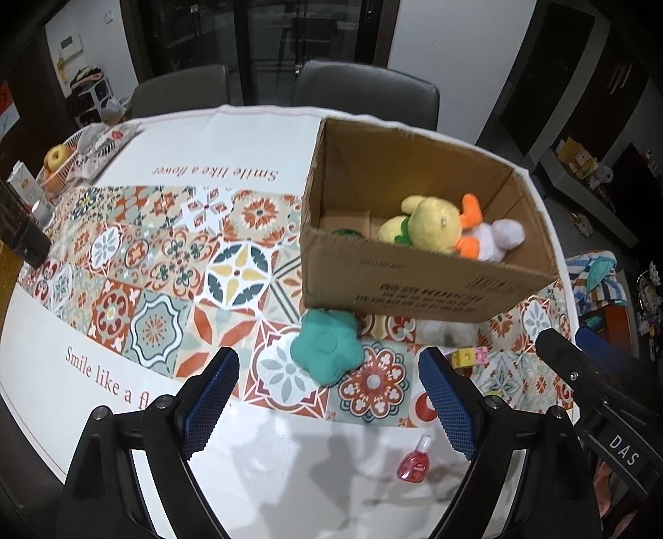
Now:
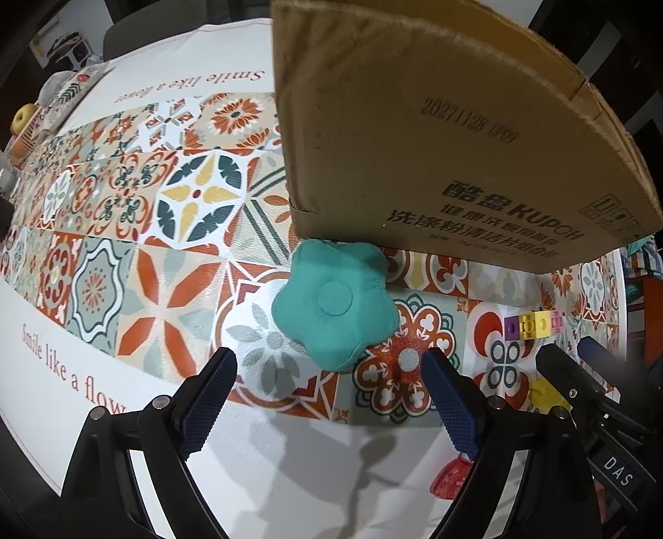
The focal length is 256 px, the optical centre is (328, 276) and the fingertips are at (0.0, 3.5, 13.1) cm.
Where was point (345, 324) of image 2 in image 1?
[333, 358]
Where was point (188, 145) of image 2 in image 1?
[226, 233]
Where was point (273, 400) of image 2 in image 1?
[288, 405]
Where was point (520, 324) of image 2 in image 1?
[452, 358]
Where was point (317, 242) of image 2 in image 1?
[316, 311]
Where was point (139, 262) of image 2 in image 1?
[196, 315]
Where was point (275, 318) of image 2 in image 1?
[291, 355]
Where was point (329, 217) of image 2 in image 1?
[323, 297]
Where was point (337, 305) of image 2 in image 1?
[328, 347]
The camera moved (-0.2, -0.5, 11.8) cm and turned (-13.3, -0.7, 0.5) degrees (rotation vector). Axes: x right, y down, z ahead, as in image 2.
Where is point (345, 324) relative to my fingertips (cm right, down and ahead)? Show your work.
Match in image 1: (333, 358)
Lens distortion: too large to triangulate
Estimated depth ≈ 14.5 cm
Right of the camera = (x − centre x) × depth / focal length = (345 − 328) × 14.5 / 256 = 1.0 cm
Down from the camera = (y − centre y) × depth / focal length = (324 − 276) × 14.5 / 256 = 2.7 cm
Offset = (right, down, depth) − fingertips = (1.0, 2.7, 14.5) − (0.0, 3.5, 13.1) = (1.0, -0.8, 1.4) cm
If I closed now, would that point be between the fingertips? no
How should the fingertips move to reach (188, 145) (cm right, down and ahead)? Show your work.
Match in image 1: (226, 233)
Lens distortion: too large to triangulate
Estimated depth ≈ 20.6 cm
Right of the camera ≈ -14.1 cm
Down from the camera ≈ -13.3 cm
Offset = (right, down, depth) − fingertips = (-14.1, -13.3, 20.6) − (0.0, 3.5, 13.1) = (-14.1, -16.8, 7.5) cm
If I closed now, would that point be between the fingertips? no
